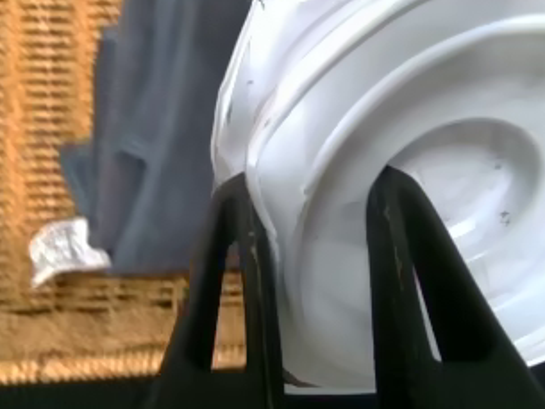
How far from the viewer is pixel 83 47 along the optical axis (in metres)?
0.242

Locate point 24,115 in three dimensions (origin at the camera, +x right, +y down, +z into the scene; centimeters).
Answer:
(-10.3, -3.7, 23.9)

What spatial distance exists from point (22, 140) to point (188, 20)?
8.9cm

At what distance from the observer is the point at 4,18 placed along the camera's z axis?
23.5cm

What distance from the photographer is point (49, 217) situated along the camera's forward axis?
0.794 ft

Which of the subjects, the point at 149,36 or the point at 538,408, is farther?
the point at 149,36

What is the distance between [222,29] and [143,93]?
0.038 meters

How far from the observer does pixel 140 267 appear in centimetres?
22.3

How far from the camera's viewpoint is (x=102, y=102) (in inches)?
9.33

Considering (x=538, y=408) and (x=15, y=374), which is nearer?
(x=538, y=408)

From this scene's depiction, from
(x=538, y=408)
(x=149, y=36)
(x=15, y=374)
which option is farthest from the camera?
(x=149, y=36)

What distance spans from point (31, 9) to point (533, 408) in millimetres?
237

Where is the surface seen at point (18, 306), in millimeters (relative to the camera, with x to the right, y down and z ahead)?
(-107, 43, 242)

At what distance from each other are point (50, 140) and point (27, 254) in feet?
0.161

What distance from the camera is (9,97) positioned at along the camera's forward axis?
237mm

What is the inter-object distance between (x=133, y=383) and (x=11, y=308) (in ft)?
0.204

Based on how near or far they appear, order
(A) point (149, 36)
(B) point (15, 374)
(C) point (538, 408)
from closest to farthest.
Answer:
(C) point (538, 408) < (B) point (15, 374) < (A) point (149, 36)

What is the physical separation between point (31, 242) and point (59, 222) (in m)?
0.015

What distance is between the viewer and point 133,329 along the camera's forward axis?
0.722ft

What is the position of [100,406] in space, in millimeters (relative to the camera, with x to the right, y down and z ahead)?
(-76, 90, 255)

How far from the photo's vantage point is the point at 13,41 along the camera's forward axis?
23.6 centimetres

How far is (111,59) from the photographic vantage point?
235mm
